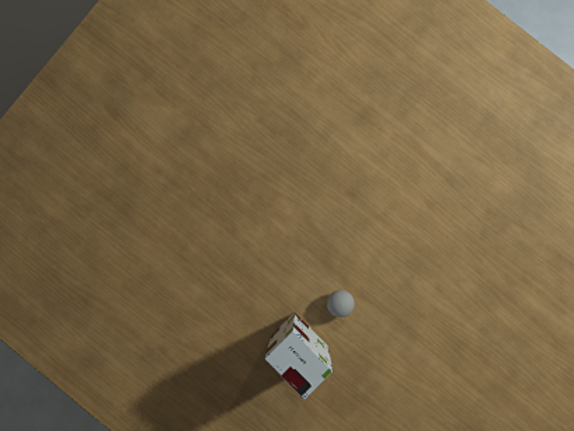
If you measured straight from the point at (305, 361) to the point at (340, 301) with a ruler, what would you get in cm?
13.8
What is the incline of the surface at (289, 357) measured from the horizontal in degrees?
0
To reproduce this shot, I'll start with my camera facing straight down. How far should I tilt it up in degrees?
2
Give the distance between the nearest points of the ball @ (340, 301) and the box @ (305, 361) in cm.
3.9
